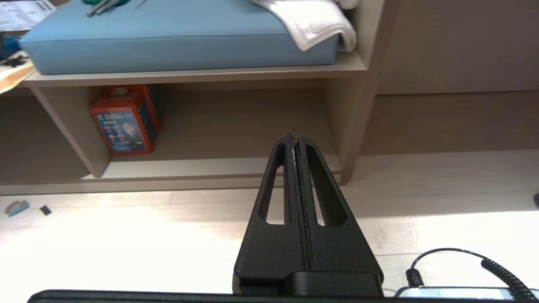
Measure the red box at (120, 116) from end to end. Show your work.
True span ≈ 19.4 cm
Opposite edges: (114, 97), (133, 153)
Span in pixels = √((133 − 114)² + (153 − 97)²) = 59 px
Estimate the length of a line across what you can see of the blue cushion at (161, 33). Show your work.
True span ≈ 57.7 cm
Opposite edges: (22, 38), (287, 30)
Span in pixels = √((287 − 22)² + (38 − 30)²) = 265 px
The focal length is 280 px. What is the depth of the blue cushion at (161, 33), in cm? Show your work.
Depth = focal length × true span ÷ span in pixels = 280 × 57.7 ÷ 265 = 61.0 cm
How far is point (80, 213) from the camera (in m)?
0.86
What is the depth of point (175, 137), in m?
1.00
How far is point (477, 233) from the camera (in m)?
0.80
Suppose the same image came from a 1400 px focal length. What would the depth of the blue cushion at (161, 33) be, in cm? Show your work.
Depth = focal length × true span ÷ span in pixels = 1400 × 57.7 ÷ 265 = 304.8 cm
